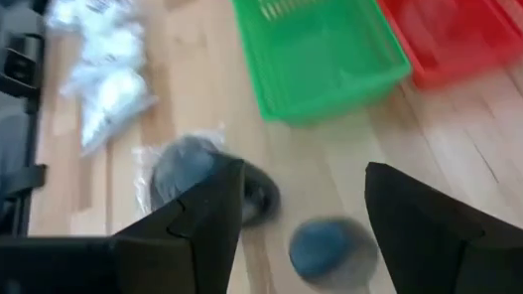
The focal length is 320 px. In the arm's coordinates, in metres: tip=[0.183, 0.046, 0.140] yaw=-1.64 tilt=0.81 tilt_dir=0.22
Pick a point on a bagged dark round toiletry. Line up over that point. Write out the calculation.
Bagged dark round toiletry: at (321, 250)
Going straight down, the gripper lands at: (346, 217)
Offset right in the picture ≈ -0.004 m
Offset up in the picture ≈ -0.025 m
Picture right, in the arm's axes = (cos(yaw), sin(yaw)) = (cos(-1.64), sin(-1.64)) = (-0.069, -0.998)
Picture up, in the arm's axes = (-sin(yaw), cos(yaw)) = (0.998, -0.069)
Move = offset right * picture right + offset up * picture up = -0.004 * (-0.069, -0.998) + (-0.025) * (0.998, -0.069) = (-0.025, 0.006) m
Goal = tip + move = (0.183, 0.046) + (-0.025, 0.006) = (0.158, 0.052) m
Distance to move = sqrt((-0.025)^2 + 0.006^2) = 0.026 m
Lined up before the move (within 0.02 m)? 0.026 >= 0.02, so no
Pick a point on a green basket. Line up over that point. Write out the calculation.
Green basket: at (316, 36)
Going straight down, the gripper lands at: (346, 217)
Offset right in the picture ≈ -0.015 m
Offset up in the picture ≈ 0.171 m
Picture right, in the arm's axes = (cos(yaw), sin(yaw)) = (cos(-1.64), sin(-1.64)) = (-0.069, -0.998)
Picture up, in the arm's axes = (-sin(yaw), cos(yaw)) = (0.998, -0.069)
Move = offset right * picture right + offset up * picture up = -0.015 * (-0.069, -0.998) + 0.171 * (0.998, -0.069) = (0.172, 0.003) m
Goal = tip + move = (0.183, 0.046) + (0.172, 0.003) = (0.355, 0.049) m
Distance to move = sqrt(0.172^2 + 0.003^2) = 0.172 m
Lined up before the move (within 0.02 m)? 0.172 >= 0.02, so no
